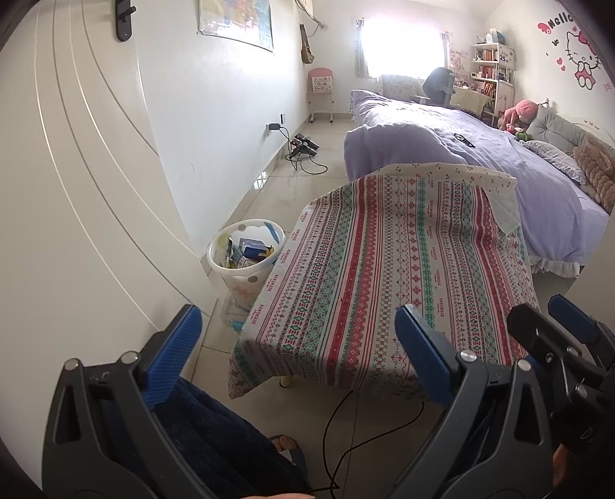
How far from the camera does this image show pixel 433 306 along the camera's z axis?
0.333m

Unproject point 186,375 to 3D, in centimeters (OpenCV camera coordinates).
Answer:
(-29.9, 36.0, 51.0)

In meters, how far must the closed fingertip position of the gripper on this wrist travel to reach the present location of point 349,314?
0.241

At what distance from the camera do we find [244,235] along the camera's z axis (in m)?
0.583

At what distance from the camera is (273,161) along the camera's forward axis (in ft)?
4.996

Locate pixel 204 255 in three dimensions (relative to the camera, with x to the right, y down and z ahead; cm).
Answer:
(-34.3, 5.1, 82.4)

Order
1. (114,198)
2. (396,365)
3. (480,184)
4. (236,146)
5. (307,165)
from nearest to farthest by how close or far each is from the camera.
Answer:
(396,365) → (114,198) → (480,184) → (236,146) → (307,165)

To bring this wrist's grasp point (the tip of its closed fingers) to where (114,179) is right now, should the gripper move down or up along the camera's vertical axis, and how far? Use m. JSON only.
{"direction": "up", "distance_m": 0.144}

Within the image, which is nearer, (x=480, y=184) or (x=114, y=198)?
(x=114, y=198)

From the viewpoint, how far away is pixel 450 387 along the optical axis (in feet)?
0.184

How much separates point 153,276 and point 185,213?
323mm

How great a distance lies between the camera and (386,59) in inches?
86.23

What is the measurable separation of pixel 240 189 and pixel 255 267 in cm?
73.7

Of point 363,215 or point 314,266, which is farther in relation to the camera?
point 363,215

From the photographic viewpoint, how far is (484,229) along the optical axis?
409 mm

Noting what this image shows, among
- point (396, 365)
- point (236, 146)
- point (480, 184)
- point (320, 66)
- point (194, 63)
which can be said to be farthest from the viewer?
point (320, 66)

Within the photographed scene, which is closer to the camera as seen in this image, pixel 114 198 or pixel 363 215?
pixel 114 198

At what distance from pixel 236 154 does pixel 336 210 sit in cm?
67.6

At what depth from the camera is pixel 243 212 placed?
1136mm

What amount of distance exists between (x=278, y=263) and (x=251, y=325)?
138 mm

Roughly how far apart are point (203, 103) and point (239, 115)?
0.997 feet

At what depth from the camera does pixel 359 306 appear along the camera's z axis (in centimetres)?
35.4

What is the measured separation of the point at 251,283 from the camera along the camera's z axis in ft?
1.554

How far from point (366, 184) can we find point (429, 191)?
148mm

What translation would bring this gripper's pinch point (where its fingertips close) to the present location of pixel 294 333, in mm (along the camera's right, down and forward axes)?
(-4, 100, 198)

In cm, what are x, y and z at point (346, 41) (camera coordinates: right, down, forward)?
(61.6, -253.0, 212.7)

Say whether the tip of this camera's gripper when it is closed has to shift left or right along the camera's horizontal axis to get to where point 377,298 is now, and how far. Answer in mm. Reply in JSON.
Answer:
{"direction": "right", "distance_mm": 130}
